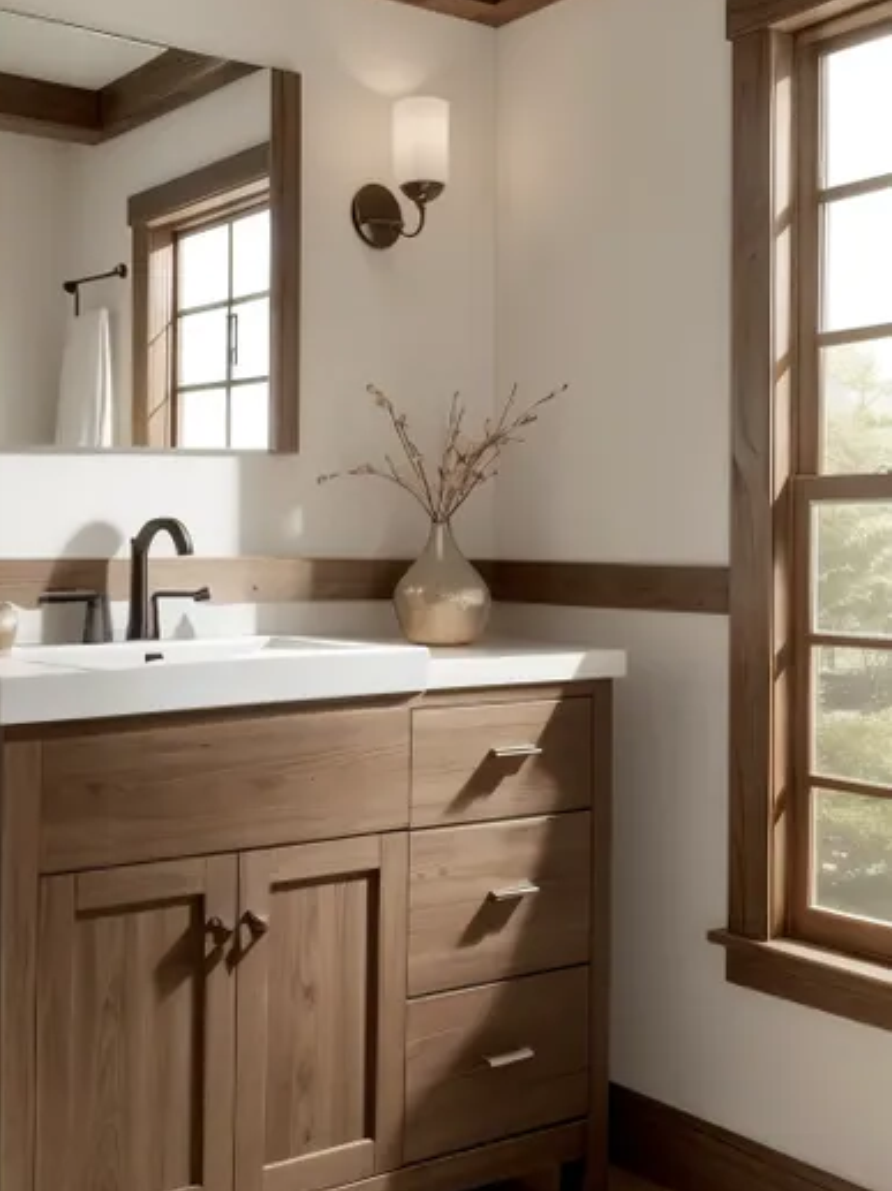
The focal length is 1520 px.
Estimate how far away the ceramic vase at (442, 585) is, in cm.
282.2
